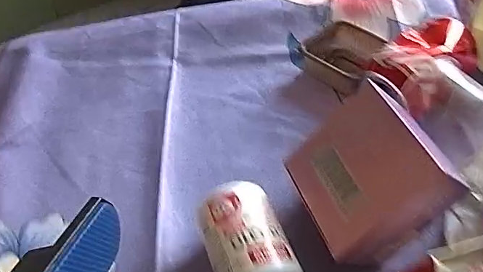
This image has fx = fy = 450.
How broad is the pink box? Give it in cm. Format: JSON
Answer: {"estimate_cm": 7.9}
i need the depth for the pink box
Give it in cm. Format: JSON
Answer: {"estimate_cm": 24.0}
